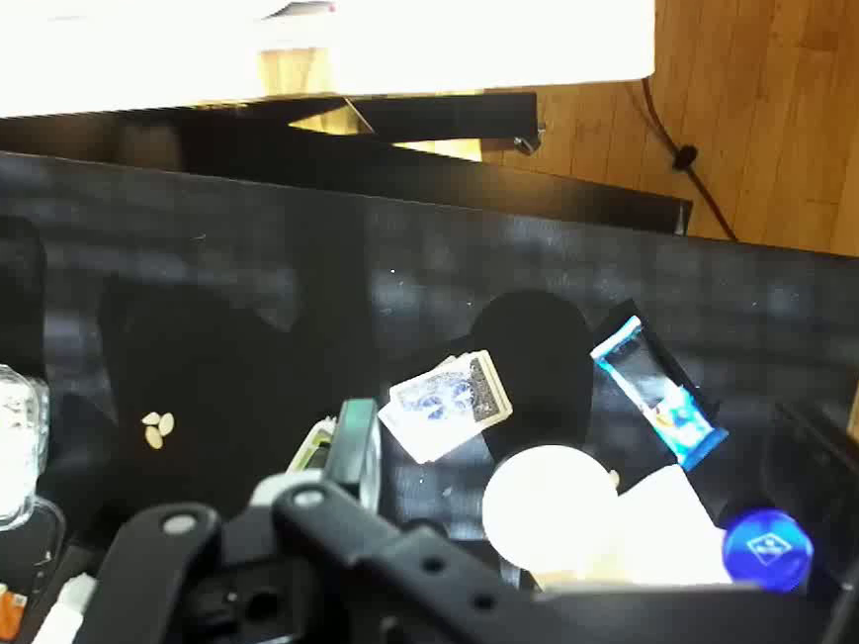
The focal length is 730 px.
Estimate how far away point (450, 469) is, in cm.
66.7
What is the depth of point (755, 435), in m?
0.656
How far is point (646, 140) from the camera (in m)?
1.311
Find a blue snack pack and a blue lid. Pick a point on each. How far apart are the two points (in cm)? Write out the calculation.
Blue snack pack: pixel (659, 392), depth ≈ 65.0 cm
Blue lid: pixel (768, 549), depth ≈ 67.2 cm
Gap in the image plane ≈ 18.2 cm
Depth gap = 67.2 - 65.0 = 2.2 cm
Distance = √(gap in the image plane² + depth gap²) = √(18.2² + 2.2²) = 18.3 cm
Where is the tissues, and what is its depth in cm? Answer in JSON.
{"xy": [54, 633], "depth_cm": 64.2}
